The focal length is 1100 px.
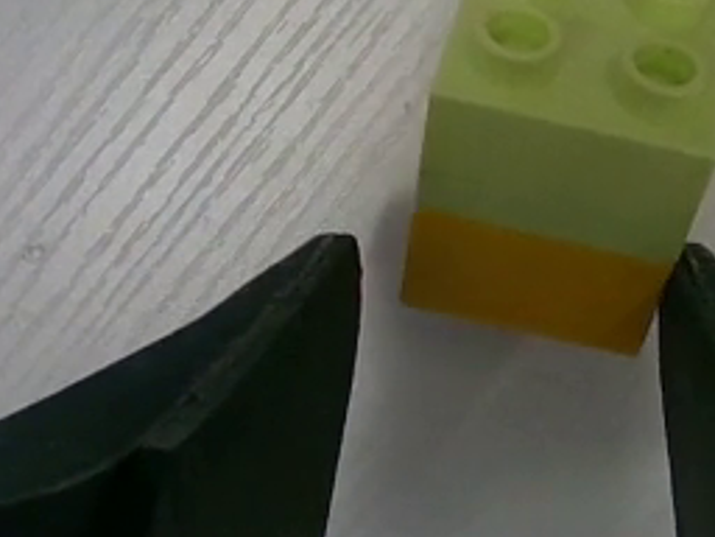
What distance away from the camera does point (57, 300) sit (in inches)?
6.90

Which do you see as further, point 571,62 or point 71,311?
point 71,311

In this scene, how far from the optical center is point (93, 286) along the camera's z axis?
174mm

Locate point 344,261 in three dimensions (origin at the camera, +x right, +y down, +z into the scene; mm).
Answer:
(-1, -1, 143)

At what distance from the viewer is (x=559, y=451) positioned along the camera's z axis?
0.549ft

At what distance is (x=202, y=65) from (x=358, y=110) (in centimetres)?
2.4

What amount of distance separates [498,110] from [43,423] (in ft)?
0.17

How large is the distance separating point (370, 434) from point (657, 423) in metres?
0.04

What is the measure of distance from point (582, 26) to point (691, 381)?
0.04m

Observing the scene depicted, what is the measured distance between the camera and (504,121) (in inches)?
4.47

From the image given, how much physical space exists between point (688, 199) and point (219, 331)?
0.05 m

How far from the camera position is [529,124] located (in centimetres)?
11.2

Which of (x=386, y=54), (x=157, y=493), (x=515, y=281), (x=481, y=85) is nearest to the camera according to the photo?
(x=157, y=493)

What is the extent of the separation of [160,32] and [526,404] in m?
0.08

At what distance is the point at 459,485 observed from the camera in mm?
171

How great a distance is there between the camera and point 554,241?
12.6 cm

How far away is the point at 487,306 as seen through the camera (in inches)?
5.51

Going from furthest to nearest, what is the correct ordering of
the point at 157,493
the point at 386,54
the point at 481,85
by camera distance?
the point at 386,54
the point at 481,85
the point at 157,493

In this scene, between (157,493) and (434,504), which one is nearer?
(157,493)

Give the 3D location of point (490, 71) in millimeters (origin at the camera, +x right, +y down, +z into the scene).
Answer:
(14, -21, 115)

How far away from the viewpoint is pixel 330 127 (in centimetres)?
16.3

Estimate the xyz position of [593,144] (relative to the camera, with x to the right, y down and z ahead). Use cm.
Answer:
(2.5, -1.3, 11.1)

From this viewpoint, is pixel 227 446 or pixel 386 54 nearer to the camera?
pixel 227 446
